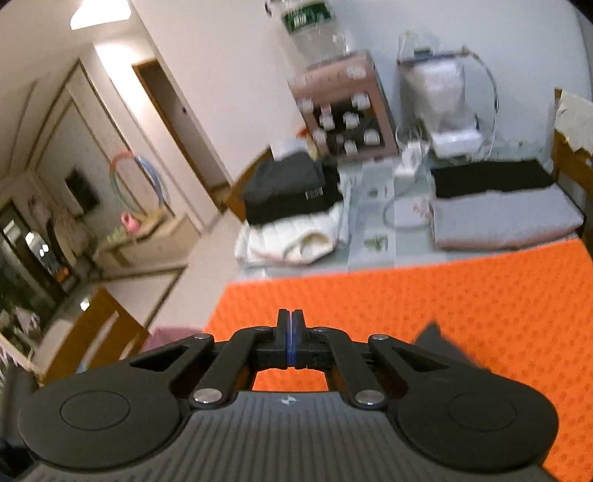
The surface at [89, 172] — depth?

From the viewpoint of this photo, the surface at [89, 172] is 2770mm away.

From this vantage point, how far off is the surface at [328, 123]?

The surface at [328, 123] is at a depth of 817mm.

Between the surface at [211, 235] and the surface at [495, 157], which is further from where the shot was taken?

In terms of distance to the camera, between the surface at [495, 157] and the surface at [211, 235] the larger belongs to the surface at [211, 235].

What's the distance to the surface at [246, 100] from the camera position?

Looking through the camera, the surface at [246, 100] is about 1045mm away.

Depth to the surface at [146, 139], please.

The surface at [146, 139] appears at a camera distance of 2294mm.

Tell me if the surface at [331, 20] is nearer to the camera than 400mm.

Nope.

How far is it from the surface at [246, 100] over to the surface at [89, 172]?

The 3D distance between the surface at [246, 100] and the surface at [89, 172] comes to 2998mm.

